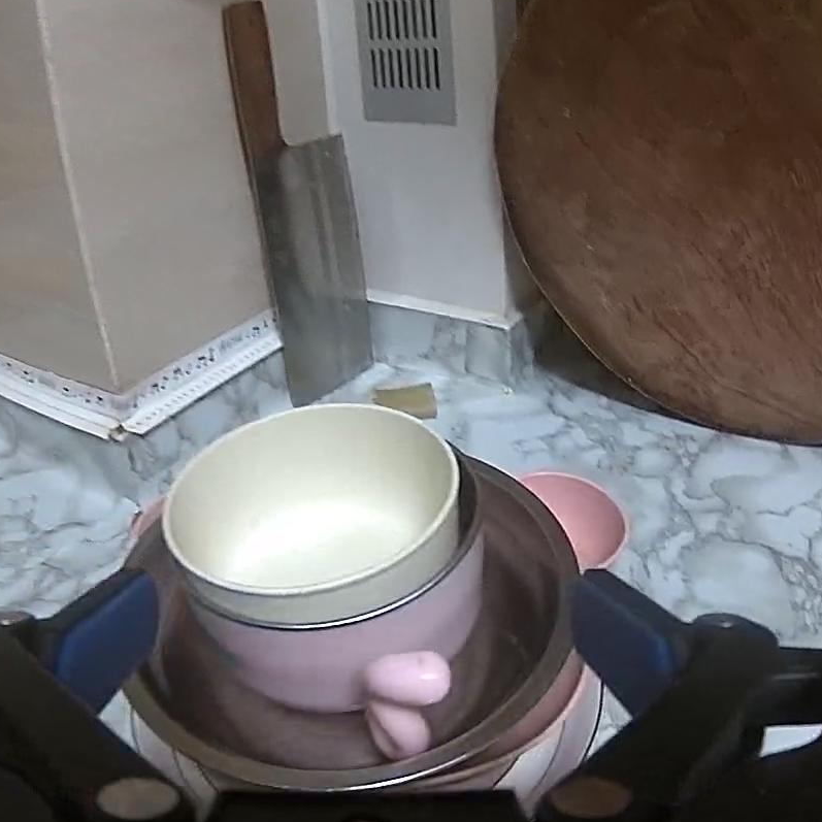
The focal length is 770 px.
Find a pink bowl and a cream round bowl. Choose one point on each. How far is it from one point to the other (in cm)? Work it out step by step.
Pink bowl: at (592, 523), depth ≈ 36.3 cm
Cream round bowl: at (318, 514), depth ≈ 33.1 cm
Offset in the image plane ≈ 13.2 cm
Depth offset = 36.3 - 33.1 = 3.2 cm
Straight-line distance = √(offset in the image plane² + depth offset²) = √(13.2² + 3.2²) = 13.6 cm
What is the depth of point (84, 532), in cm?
47.0
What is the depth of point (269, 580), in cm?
30.7
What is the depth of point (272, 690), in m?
0.271
